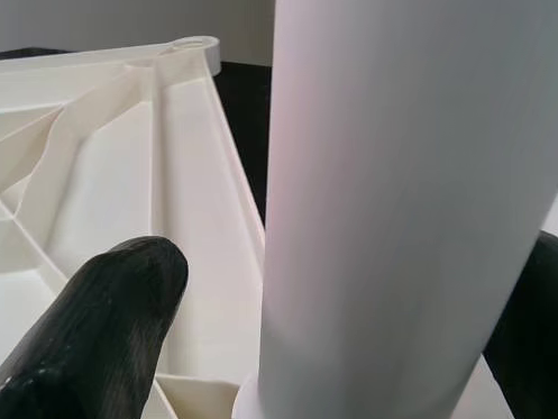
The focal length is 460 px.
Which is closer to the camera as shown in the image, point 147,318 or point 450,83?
point 450,83

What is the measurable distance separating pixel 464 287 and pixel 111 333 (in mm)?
50

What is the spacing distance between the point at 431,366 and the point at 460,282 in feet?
0.05

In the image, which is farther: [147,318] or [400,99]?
[147,318]

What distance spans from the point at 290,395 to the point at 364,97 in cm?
5.2

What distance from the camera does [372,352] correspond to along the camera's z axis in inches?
2.63

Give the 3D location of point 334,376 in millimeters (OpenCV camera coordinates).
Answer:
(9, 26, 71)

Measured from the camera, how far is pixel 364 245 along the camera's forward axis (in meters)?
0.06

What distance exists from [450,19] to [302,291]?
4.1 cm

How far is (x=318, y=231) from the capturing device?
6.3 centimetres

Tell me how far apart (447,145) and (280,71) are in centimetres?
2.4

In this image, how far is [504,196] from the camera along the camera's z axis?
0.06 meters

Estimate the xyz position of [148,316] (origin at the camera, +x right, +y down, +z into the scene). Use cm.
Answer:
(-2.2, 1.8, 7.5)

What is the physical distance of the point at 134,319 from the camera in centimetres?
7.1

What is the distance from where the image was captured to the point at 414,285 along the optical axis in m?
0.06

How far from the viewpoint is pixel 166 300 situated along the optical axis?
0.268 ft

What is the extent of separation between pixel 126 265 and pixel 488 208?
0.185 ft

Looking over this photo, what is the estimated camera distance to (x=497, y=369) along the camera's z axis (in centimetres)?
7.7

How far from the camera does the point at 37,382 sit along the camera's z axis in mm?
55

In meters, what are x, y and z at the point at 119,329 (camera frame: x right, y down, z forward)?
(-0.024, 0.018, 0.067)
